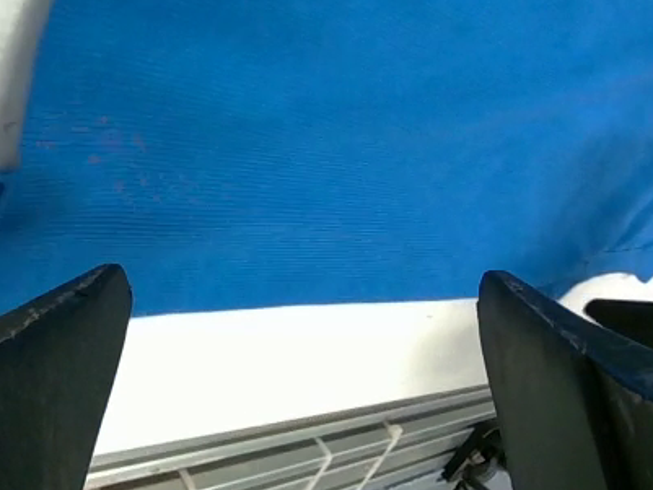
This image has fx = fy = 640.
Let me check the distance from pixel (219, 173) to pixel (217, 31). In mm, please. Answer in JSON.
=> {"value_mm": 45}
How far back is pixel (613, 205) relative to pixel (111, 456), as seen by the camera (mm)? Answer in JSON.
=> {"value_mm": 134}
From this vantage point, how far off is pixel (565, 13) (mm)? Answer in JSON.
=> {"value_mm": 241}
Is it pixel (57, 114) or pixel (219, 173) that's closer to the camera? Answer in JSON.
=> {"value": "pixel (57, 114)"}
